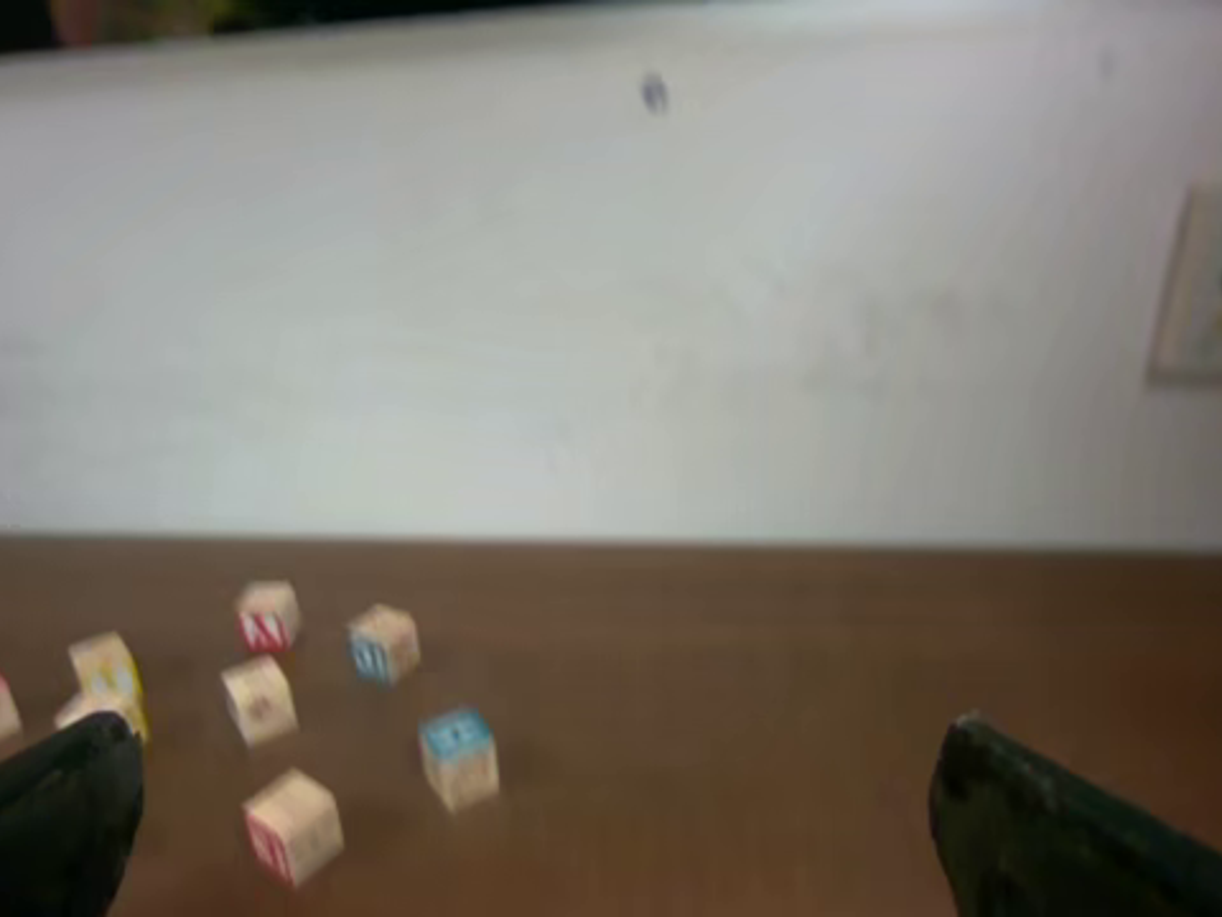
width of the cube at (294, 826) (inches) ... 1.7
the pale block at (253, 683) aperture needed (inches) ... 1.3
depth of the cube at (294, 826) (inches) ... 14.6
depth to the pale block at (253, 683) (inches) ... 18.5
